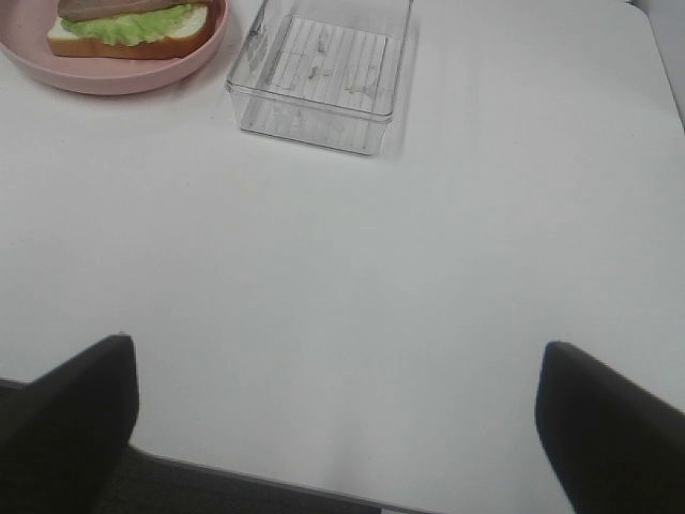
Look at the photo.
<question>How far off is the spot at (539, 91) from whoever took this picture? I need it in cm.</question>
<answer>~51.6 cm</answer>
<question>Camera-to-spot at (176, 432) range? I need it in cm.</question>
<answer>~30.9 cm</answer>
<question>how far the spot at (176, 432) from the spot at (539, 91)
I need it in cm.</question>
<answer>~43.2 cm</answer>
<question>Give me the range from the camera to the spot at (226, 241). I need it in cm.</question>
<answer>~38.4 cm</answer>
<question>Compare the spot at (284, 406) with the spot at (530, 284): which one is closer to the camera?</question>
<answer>the spot at (284, 406)</answer>
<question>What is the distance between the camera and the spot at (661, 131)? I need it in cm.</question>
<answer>~50.3 cm</answer>
